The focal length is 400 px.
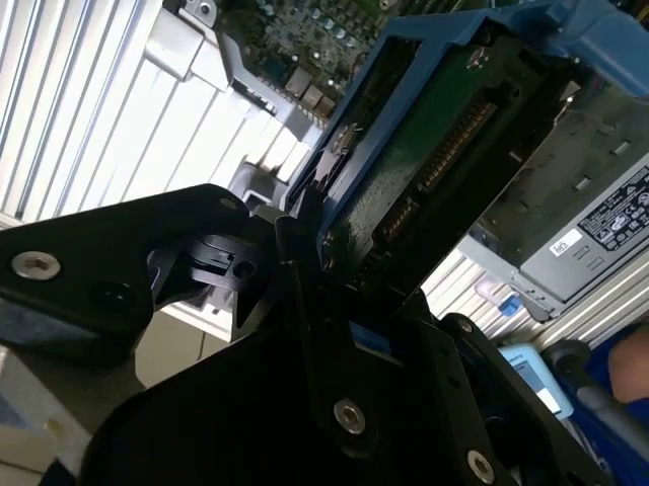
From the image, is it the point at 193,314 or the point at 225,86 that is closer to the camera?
the point at 225,86

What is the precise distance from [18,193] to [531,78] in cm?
60.0

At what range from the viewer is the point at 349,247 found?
4.56 inches

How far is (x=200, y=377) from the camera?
69 millimetres

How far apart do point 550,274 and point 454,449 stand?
0.341 meters

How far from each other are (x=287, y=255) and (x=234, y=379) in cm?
4.0

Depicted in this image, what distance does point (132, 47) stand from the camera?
0.411 meters

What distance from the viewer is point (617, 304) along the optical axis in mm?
606

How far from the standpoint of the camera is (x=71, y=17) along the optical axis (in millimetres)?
398

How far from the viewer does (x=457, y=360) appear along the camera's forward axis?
0.095m

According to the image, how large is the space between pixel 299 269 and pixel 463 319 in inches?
2.31

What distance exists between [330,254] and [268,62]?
33.9 cm

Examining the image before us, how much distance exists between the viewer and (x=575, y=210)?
33.6 centimetres

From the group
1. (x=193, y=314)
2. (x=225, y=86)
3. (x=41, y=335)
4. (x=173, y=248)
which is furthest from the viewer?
(x=193, y=314)

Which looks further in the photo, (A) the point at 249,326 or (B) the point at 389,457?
(A) the point at 249,326

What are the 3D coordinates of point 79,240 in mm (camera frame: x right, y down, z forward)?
(-46, 0, 76)

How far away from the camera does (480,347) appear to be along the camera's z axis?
112 millimetres

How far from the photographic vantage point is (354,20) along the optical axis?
387 millimetres

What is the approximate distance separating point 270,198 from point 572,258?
30.9cm

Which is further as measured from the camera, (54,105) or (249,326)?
(54,105)

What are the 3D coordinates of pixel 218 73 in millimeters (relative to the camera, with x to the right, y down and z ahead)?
(-72, -115, 275)

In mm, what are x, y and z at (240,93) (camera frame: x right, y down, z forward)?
(-60, -108, 294)

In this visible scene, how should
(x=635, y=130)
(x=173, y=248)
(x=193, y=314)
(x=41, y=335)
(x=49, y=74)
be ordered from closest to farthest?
(x=41, y=335), (x=173, y=248), (x=635, y=130), (x=49, y=74), (x=193, y=314)
